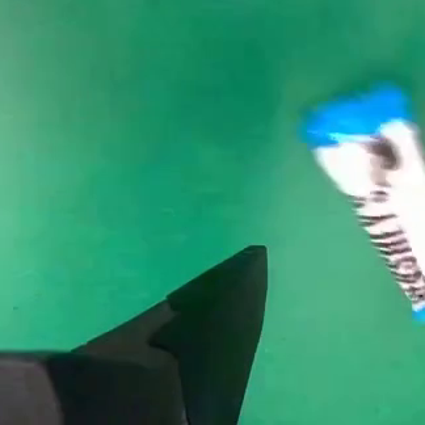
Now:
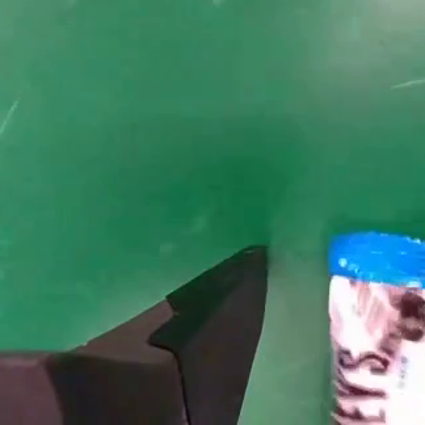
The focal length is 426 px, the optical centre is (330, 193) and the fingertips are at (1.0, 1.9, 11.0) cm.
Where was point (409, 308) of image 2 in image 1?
[383, 150]
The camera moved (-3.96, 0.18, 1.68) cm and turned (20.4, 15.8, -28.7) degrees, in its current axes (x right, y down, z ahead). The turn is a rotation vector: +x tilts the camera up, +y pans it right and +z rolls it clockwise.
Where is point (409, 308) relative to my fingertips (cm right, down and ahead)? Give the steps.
Same point in image 1: (383, 150)
Lens distortion: small
Without the rotation = (383, 150) rotated by (-20.4, -15.8, 28.7) degrees = (244, 301)
Shift in x = 244 − 409 = -165 px
Pixels from centre = 244 − 330 = -86 px
Depth = (focal length × move right − pixels from centre × move ahead) ÷ shift = (426 × (-3.96) − (-86) × 1.68) ÷ (-165) = (-1686.96 − (-144.48)) ÷ (-165) = -1542.48 ÷ (-165) = 9.3 cm
Right of the camera = (x − centre x) × depth ÷ focal length = (409 − 330) × 9.3 ÷ 426 = 1.7 cm
Down from the camera = (y − centre y) × depth ÷ focal length = (308 − 193) × 9.3 ÷ 426 = 2.5 cm
From the fingertips = (right, down, depth) − fingertips = (1.7, 2.5, 9.3) − (1.0, 1.9, 11.0) = (0.7, 0.6, -1.7) cm
Would the fingertips close on that exact spot? yes
